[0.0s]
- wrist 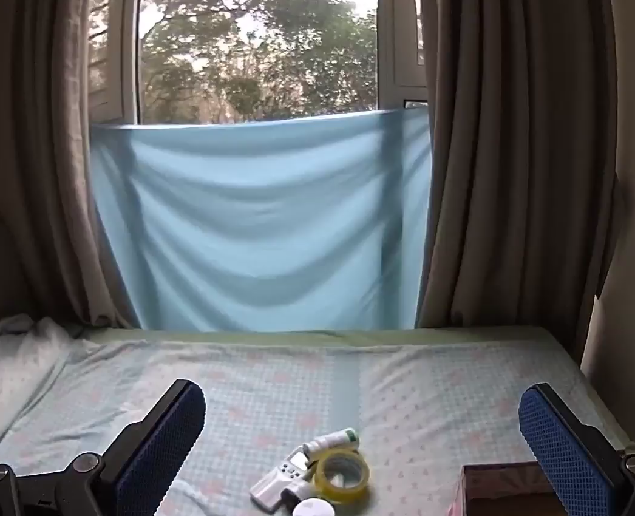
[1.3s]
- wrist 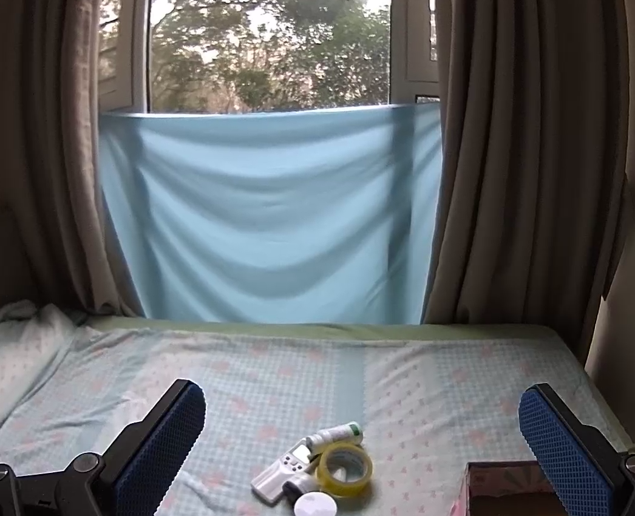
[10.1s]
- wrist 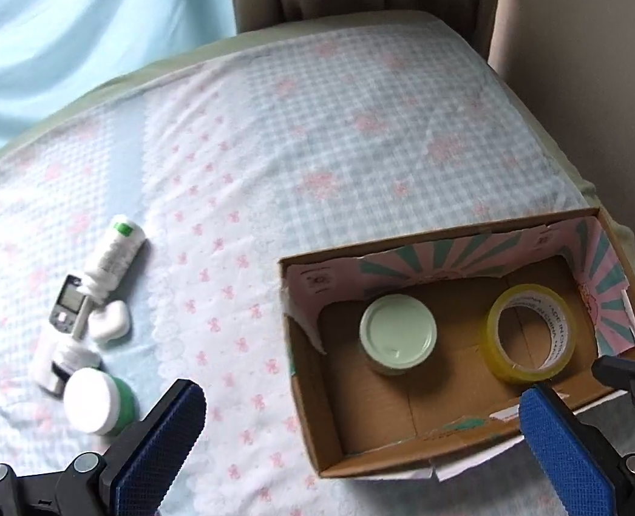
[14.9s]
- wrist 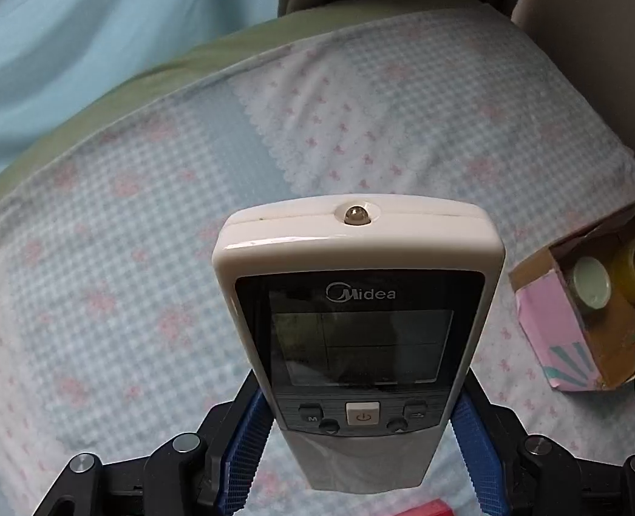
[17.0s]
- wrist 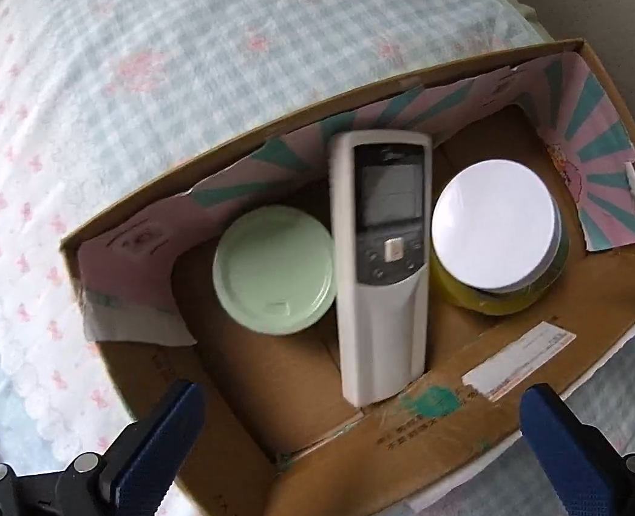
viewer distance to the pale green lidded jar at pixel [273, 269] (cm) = 20.1
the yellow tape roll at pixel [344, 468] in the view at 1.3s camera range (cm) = 61.7
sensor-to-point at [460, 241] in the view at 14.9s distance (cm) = 6.6
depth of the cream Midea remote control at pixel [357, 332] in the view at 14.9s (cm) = 8.0
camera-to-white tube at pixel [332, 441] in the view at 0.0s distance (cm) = 66.0
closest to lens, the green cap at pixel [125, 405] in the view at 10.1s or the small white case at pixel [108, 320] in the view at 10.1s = green cap
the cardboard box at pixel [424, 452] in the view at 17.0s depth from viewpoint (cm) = 15.9
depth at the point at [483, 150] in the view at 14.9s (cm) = 47.9
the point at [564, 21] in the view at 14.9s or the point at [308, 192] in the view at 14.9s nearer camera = point at [308, 192] in the view at 14.9s
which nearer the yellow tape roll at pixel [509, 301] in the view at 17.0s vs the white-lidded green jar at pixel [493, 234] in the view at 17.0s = white-lidded green jar
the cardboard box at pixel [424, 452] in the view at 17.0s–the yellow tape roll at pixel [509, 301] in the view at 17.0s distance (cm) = 10.4
